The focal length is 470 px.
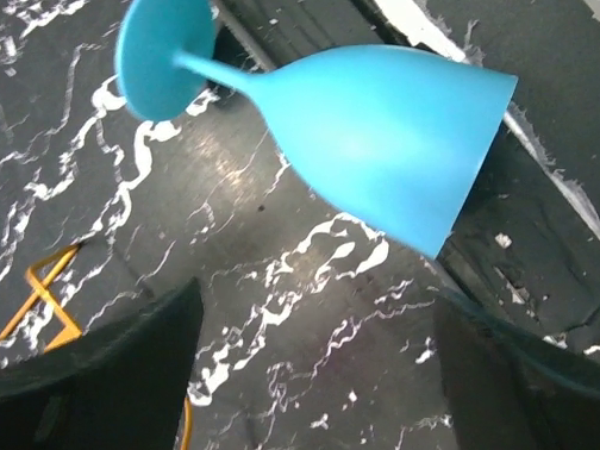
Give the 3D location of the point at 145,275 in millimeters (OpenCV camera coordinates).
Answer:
(-112, 37, 342)

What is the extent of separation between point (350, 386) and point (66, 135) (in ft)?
0.864

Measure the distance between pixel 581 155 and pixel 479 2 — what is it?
0.087 meters

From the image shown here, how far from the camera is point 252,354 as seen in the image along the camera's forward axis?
1.058 ft

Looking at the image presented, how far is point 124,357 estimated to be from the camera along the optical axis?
0.313ft

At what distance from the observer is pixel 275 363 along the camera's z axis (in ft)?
1.040

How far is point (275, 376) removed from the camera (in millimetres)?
320

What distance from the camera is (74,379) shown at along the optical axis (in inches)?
3.08

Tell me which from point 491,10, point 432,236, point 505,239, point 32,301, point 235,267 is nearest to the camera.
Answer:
point 432,236

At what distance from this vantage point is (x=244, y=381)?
13.05 inches

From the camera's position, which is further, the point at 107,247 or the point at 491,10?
the point at 107,247

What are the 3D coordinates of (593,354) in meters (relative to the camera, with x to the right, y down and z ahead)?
(0.156, 0.069, 0.238)

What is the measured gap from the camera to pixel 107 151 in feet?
1.075

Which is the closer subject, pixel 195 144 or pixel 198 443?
pixel 195 144

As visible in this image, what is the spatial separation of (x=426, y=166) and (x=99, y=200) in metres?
0.254

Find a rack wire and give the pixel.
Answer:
(22, 306)

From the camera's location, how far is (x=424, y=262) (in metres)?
0.260

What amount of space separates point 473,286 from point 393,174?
0.109 m
